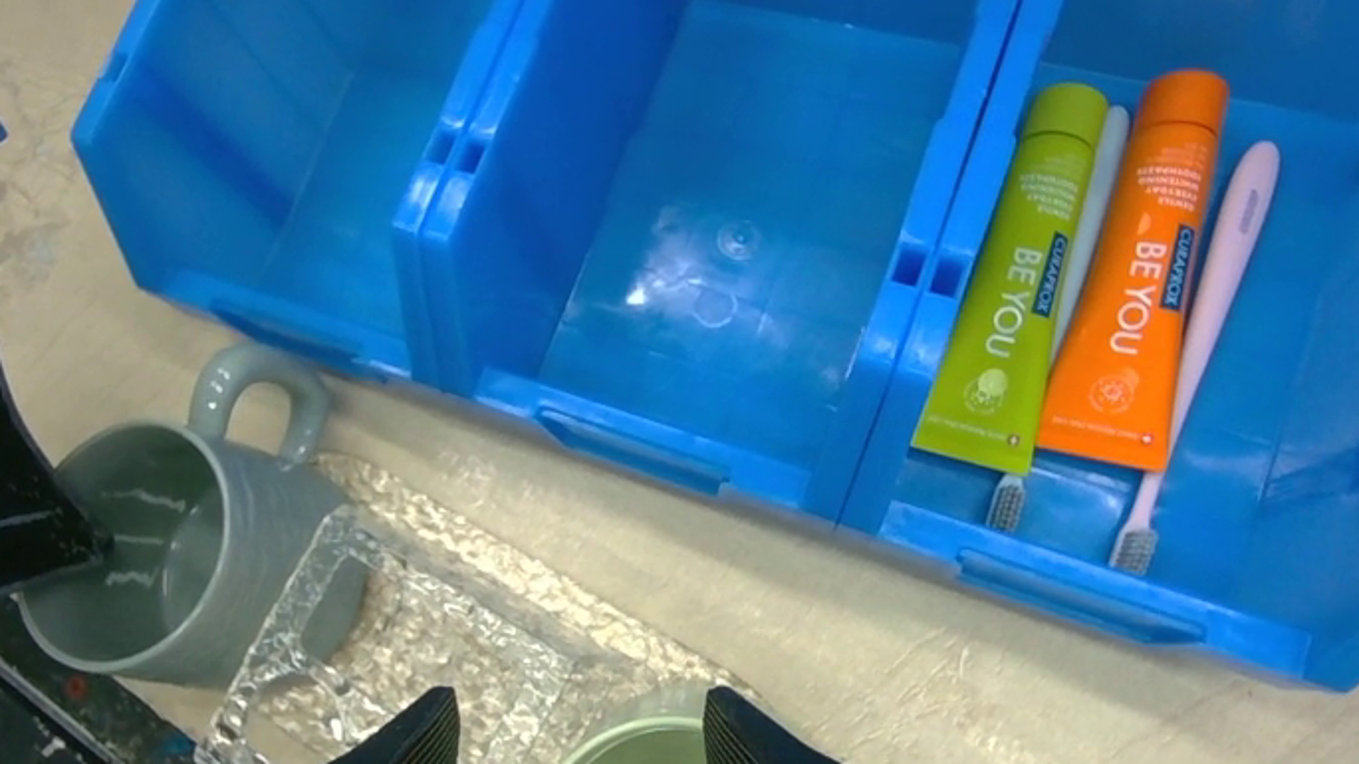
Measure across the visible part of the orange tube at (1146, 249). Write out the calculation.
Real size ~ 14.9 cm
Edges: (1100, 460), (1186, 73)
Size in the image = sqrt((1186 - 1100)**2 + (460 - 73)**2) = 396 px
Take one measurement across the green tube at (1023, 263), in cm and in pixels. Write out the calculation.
Real size ~ 15.0 cm
Edges: (969, 462), (1072, 84)
Size in the image = sqrt((1072 - 969)**2 + (462 - 84)**2) = 392 px
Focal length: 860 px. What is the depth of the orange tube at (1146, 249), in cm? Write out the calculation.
Distance from the camera = focal length * real size / size in the image = 860 * 14.9 / 396 = 32.4 cm
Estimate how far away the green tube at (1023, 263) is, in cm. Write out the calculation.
Distance from the camera = focal length * real size / size in the image = 860 * 15.0 / 392 = 32.9 cm
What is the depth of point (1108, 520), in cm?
31.7
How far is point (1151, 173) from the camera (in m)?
0.316
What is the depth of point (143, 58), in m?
0.321
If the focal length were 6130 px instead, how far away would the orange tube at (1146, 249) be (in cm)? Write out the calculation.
Distance from the camera = focal length * real size / size in the image = 6130 * 14.9 / 396 = 230.6 cm
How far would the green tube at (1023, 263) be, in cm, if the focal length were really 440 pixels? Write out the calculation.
Distance from the camera = focal length * real size / size in the image = 440 * 15.0 / 392 = 16.8 cm
